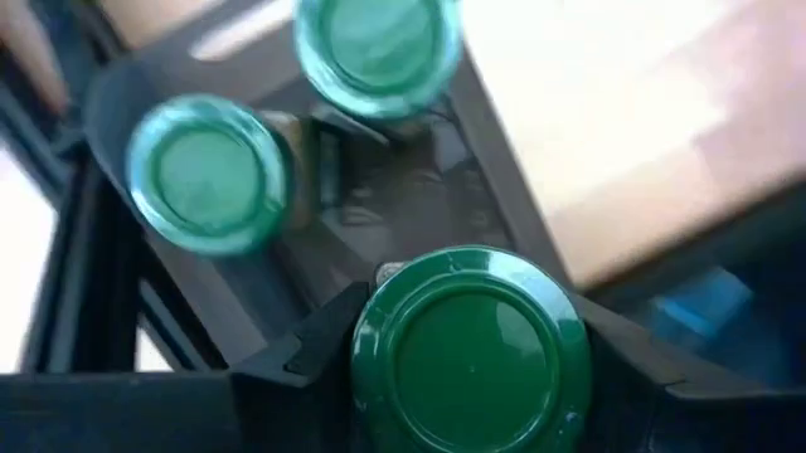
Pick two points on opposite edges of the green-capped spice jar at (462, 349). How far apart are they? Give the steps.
Actual size ≈ 4.3 cm
Edges: (353, 349), (588, 349)
Size in pixels = 588 - 353 = 235 px
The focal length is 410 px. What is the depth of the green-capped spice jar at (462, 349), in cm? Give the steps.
Depth = focal length × actual size / size in pixels = 410 × 4.3 / 235 = 7.5 cm
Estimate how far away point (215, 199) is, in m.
0.120
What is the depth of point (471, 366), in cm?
7.4
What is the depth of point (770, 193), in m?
0.234
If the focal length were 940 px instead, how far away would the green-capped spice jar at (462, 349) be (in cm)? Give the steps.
Depth = focal length × actual size / size in pixels = 940 × 4.3 / 235 = 17.2 cm
